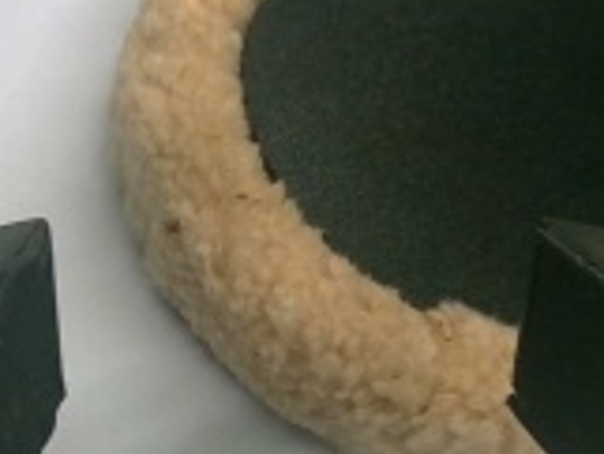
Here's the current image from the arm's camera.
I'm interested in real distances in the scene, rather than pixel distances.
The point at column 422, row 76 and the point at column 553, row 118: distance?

2.9 centimeters

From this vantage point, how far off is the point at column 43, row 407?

9.4 centimeters

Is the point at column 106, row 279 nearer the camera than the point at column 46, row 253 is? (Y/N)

N

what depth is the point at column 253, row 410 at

14.5 centimeters

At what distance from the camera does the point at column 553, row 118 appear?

17.1 centimeters

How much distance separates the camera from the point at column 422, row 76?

16.4 centimeters

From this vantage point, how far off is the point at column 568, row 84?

17.7 centimeters

